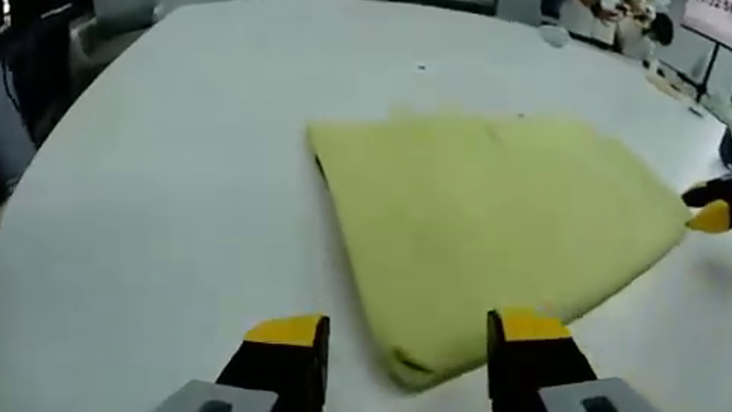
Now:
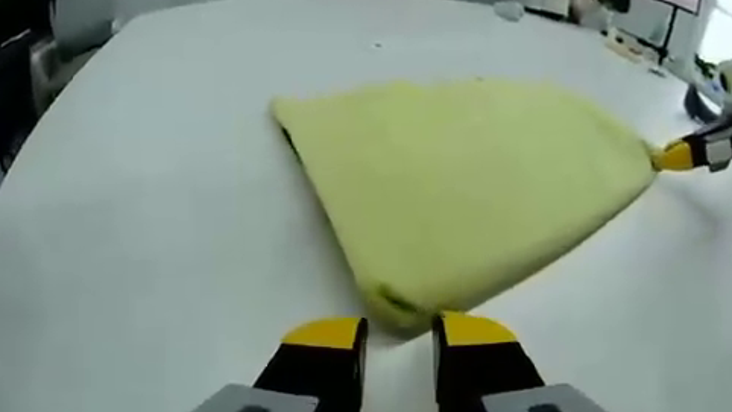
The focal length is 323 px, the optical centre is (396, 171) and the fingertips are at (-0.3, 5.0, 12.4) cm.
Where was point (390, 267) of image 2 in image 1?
[407, 323]
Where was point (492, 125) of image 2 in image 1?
[530, 172]
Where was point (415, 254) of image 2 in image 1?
[435, 311]
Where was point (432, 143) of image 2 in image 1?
[467, 189]
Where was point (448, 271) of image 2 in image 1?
[464, 329]
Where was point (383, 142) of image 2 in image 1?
[417, 182]
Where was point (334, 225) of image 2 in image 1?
[356, 274]
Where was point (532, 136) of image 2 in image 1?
[568, 186]
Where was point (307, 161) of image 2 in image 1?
[336, 196]
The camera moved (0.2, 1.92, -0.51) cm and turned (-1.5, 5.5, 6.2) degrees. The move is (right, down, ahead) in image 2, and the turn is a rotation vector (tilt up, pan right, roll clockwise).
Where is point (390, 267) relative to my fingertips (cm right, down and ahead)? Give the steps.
Match in image 1: (407, 323)
Lens distortion: too large to triangulate
Depth ≈ 14.2 cm
Right of the camera = (x - centre x) * depth / focal length = (390 - 396) * 14.2 / 323 = -0.3 cm
Down from the camera = (y - centre y) * depth / focal length = (267 - 171) * 14.2 / 323 = 4.2 cm
Offset = (right, down, depth) - fingertips = (-0.3, 4.2, 14.2) - (-0.3, 5.0, 12.4) = (0.0, -0.8, 1.8) cm
Between the fingers? no
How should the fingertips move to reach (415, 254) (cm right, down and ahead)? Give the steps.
Match in image 1: (435, 311)
Lens distortion: too large to triangulate
Depth ≈ 15.0 cm
Right of the camera = (x - centre x) * depth / focal length = (415 - 396) * 15.0 / 323 = 0.9 cm
Down from the camera = (y - centre y) * depth / focal length = (254 - 171) * 15.0 / 323 = 3.9 cm
Offset = (right, down, depth) - fingertips = (0.9, 3.9, 15.0) - (-0.3, 5.0, 12.4) = (1.2, -1.1, 2.6) cm
Between the fingers? no
